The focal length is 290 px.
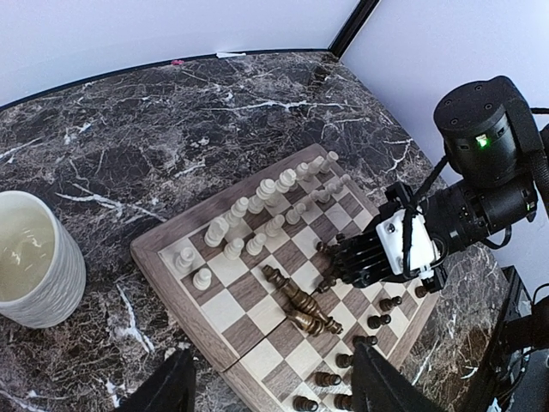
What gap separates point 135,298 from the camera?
25.0cm

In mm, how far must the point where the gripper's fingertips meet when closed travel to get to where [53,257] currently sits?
167

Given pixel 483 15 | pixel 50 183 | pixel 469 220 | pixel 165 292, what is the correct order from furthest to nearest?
pixel 483 15 → pixel 50 183 → pixel 165 292 → pixel 469 220

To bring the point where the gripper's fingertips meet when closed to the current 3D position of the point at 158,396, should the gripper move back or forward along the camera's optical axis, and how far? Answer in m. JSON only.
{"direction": "back", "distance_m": 0.032}

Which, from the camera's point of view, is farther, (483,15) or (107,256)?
(483,15)

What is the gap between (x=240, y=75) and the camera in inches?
18.40

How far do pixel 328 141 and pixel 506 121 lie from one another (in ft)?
1.079

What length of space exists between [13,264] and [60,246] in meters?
0.102

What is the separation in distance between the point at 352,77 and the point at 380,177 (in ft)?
0.970

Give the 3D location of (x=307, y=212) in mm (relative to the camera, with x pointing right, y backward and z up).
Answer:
(47, -342, -6)

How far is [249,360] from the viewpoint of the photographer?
238 mm

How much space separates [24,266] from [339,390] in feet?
1.083

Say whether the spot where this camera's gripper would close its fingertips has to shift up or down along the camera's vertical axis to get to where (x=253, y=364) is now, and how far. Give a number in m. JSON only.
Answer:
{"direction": "down", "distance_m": 0.085}

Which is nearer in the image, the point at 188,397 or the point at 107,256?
the point at 188,397

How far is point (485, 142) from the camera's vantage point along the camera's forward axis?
0.154m

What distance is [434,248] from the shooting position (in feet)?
0.716

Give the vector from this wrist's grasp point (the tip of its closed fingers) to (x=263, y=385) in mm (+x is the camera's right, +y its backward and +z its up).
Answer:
(-5, -137, -104)

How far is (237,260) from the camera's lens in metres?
0.282

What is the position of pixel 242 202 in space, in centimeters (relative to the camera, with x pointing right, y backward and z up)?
(-2.2, -26.7, 0.4)

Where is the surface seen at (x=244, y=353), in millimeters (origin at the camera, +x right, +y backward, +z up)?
(-20, -239, -129)

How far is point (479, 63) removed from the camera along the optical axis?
46.2 cm

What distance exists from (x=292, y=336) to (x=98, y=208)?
23.7 cm

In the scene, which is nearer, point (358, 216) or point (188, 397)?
point (188, 397)

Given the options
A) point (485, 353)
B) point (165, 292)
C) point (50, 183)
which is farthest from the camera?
point (485, 353)

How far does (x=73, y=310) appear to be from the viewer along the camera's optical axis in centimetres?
21.4

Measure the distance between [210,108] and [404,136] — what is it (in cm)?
41.9

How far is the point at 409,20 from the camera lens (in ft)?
1.768
